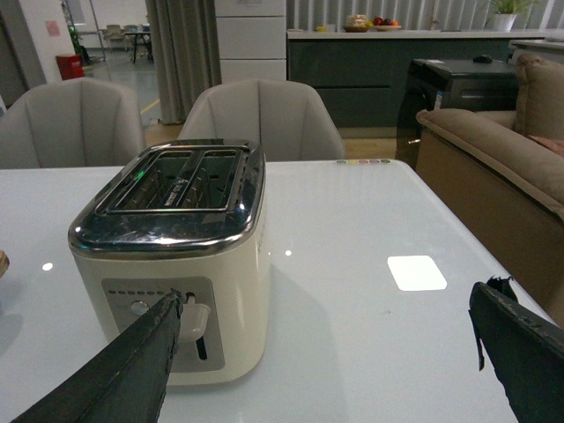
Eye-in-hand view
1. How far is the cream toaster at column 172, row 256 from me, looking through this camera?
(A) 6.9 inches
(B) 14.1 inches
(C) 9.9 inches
C
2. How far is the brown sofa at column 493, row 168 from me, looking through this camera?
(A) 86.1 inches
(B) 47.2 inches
B
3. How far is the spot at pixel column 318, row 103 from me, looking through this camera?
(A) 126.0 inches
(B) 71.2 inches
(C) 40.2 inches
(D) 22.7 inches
C
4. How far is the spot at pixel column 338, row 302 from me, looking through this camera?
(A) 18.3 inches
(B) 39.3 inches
A
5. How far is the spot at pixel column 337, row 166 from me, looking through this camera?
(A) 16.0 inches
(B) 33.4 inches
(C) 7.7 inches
B
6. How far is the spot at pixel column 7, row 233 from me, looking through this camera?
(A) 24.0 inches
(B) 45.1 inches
A
